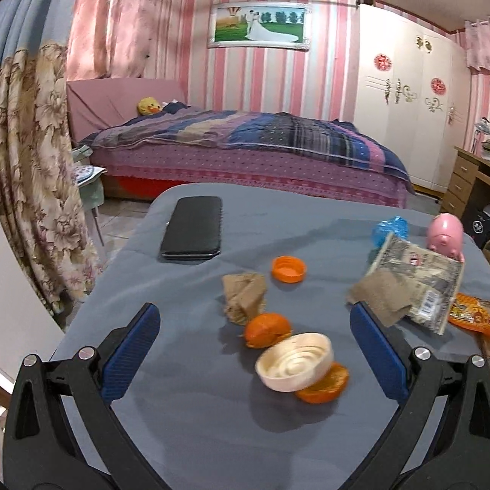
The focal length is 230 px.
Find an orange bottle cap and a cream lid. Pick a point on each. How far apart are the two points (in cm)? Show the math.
Orange bottle cap: at (288, 268), depth ~ 28.2 cm
Cream lid: at (294, 363), depth ~ 16.0 cm
Gap in the image plane ~ 6.1 cm
Depth gap = 28.2 - 16.0 = 12.2 cm
Total distance = sqrt(gap in the image plane**2 + depth gap**2) = sqrt(6.1**2 + 12.2**2) = 13.6 cm
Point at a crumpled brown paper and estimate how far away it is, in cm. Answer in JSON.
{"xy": [244, 296], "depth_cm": 19.9}
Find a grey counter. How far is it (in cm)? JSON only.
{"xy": [193, 434], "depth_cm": 12.5}
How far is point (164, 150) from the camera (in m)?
1.21
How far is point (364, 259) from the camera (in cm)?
31.6
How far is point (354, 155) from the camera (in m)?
1.07
